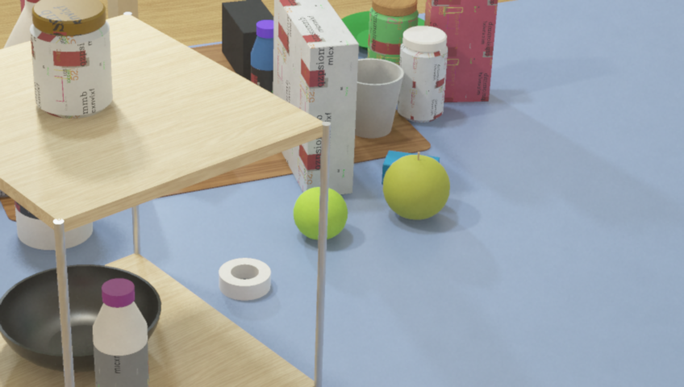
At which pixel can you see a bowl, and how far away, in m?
(41, 318), 1.597 m

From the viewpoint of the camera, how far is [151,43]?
1.527 meters

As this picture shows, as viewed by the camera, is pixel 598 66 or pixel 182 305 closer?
pixel 182 305

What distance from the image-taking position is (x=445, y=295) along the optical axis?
1704 millimetres

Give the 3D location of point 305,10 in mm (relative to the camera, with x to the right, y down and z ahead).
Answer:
(-45, -226, 1873)

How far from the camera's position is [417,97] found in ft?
6.716

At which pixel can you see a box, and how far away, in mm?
(318, 85), 1805 mm

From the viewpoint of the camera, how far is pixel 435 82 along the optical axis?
80.29 inches

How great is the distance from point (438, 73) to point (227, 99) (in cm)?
66.1

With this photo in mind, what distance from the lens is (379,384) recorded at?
155.4 centimetres

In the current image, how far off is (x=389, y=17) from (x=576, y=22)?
17.80 inches

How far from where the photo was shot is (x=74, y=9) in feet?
4.436

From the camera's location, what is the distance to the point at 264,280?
1.683 metres

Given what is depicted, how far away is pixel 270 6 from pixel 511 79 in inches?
88.99

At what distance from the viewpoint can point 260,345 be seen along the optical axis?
62.47 inches

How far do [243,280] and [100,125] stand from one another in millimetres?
368

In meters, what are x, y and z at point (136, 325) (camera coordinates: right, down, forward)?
(-0.192, 0.123, 1.414)

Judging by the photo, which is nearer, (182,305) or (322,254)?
(322,254)

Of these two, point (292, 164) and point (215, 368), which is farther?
point (292, 164)
